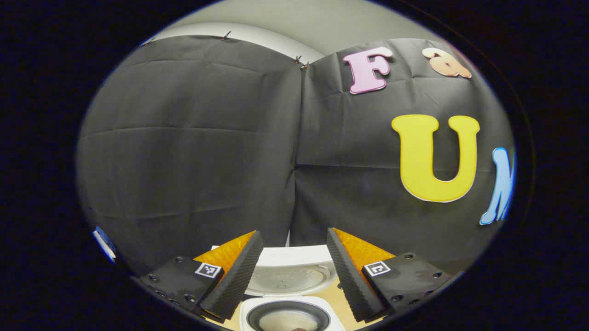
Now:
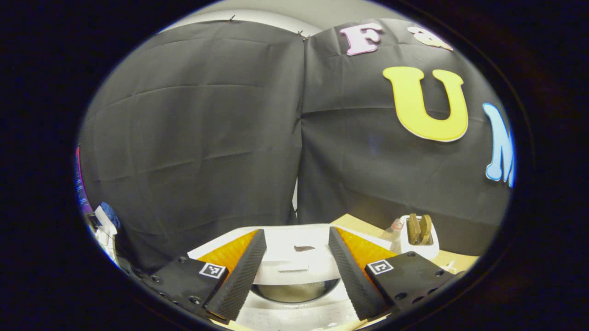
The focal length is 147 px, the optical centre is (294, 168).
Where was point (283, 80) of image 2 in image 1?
[278, 122]
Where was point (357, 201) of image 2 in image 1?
hidden
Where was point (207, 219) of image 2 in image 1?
hidden
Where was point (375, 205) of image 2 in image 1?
hidden
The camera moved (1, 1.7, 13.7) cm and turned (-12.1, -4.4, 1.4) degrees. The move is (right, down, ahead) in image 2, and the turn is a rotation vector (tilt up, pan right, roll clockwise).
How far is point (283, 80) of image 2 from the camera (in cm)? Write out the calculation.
In image 1: (278, 122)
Lens distortion: too large to triangulate
Estimated depth ≈ 54.1 cm
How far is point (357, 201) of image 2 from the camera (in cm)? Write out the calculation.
In image 1: hidden, so can't triangulate
Estimated depth ≈ 52.8 cm
